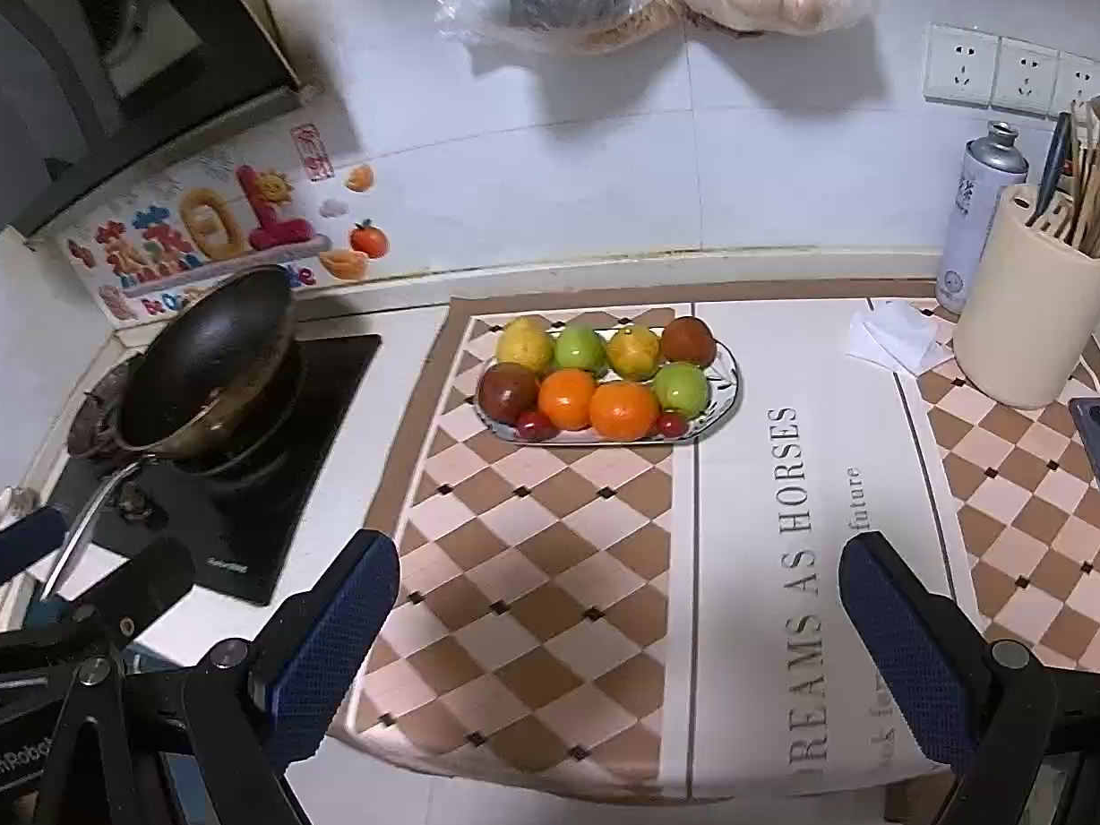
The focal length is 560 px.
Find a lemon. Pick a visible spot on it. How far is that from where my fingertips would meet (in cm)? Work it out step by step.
Where the fingertips would meet: pixel (620, 531), depth ≈ 12.9 cm
Lemon: pixel (523, 342), depth ≈ 57.2 cm
Ahead = object depth - fingertip depth = 57.2 - 12.9 = 44.3 cm
Right of the fingertips ≈ -9.8 cm
Down from the fingertips ≈ -7.5 cm
Straight-line distance = sqrt(ahead^2 + right^2 + down^2) = sqrt(44.3^2 + (-9.8)^2 + (-7.5)^2) = 46.0 cm
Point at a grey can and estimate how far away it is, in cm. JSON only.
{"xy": [991, 165], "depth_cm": 45.9}
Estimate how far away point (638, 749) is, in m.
0.346
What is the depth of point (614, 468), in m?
0.528
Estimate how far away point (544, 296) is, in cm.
72.6
